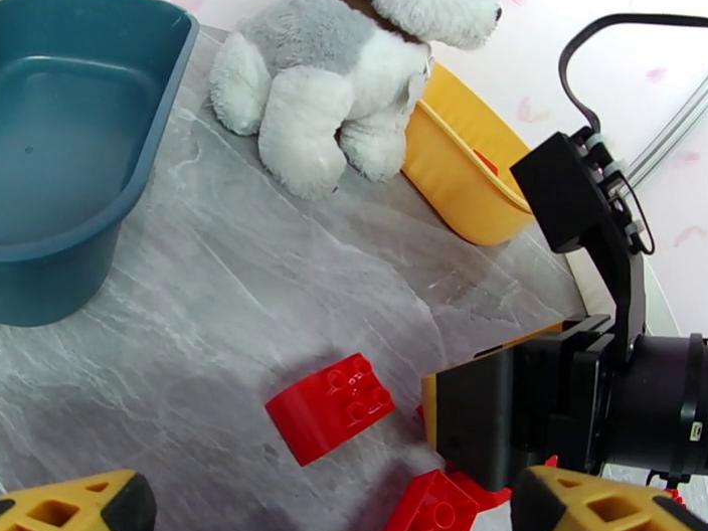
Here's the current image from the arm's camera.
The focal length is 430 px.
### Edge to edge, how wide is the red lego at (326,408)?
3.1cm.

### Work out which of the plush husky and the yellow tray is closer to the camera.
The plush husky.

### How far is the plush husky at (323,75) away from the yellow tray at (482,205)?
15.4cm.

